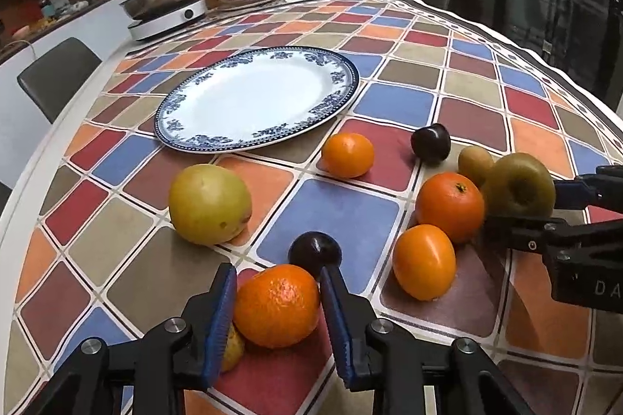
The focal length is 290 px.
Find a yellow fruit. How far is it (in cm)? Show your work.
Position in the image: (209, 201)
Edge pixels: (168, 204), (251, 204)
Span in pixels = 251 - 168 = 83 px
Real span ≈ 4.6 cm
Distance from the camera = focal length · real span / span in pixels = 290 · 4.6 / 83 = 16.1 cm
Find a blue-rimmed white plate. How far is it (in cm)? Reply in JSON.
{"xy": [259, 97], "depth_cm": 28.4}
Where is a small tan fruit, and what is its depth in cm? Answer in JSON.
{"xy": [475, 161], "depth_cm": 15.3}
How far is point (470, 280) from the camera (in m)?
0.13
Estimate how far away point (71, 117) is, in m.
0.41
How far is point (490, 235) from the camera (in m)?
0.13
